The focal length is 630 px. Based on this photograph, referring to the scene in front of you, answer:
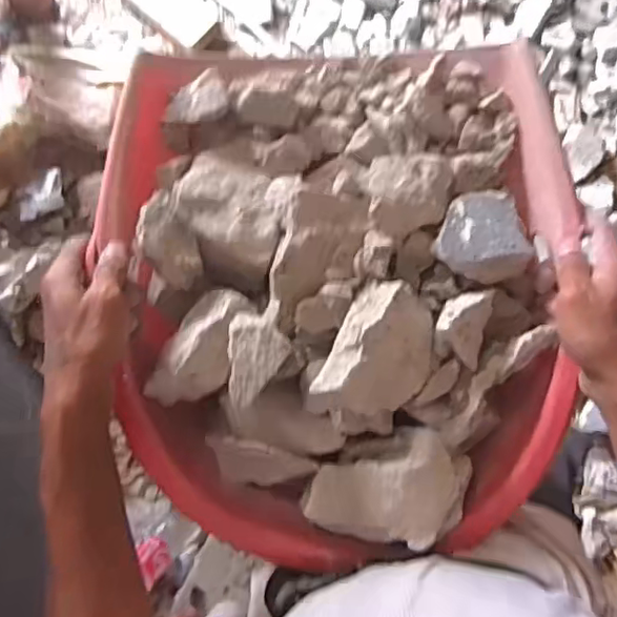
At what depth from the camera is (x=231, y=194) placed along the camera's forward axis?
0.545 m

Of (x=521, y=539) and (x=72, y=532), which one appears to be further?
(x=521, y=539)

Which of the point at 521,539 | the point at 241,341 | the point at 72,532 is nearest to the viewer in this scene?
the point at 72,532

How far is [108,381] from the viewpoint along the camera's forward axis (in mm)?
459

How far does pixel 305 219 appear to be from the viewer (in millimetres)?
512

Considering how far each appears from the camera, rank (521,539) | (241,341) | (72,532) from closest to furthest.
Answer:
(72,532), (241,341), (521,539)

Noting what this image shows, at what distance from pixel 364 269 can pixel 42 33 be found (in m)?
1.542

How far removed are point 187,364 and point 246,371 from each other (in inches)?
2.24

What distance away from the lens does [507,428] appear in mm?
547

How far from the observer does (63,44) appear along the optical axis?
1682mm

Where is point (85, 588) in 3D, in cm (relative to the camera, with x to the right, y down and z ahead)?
(-13.8, 17.2, 41.6)

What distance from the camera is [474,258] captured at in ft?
1.617

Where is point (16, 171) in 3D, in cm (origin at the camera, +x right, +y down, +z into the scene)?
(-73.0, -34.9, 161.4)

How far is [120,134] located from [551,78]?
1336 mm

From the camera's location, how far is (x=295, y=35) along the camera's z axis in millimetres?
1648

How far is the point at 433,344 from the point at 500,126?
0.658ft

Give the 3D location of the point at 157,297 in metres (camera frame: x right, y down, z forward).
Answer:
(-0.130, -0.011, 0.560)

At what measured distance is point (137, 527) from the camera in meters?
1.350

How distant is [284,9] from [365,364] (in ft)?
4.816

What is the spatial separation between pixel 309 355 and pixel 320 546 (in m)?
0.152

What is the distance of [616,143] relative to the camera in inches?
57.96

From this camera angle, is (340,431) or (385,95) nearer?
(340,431)
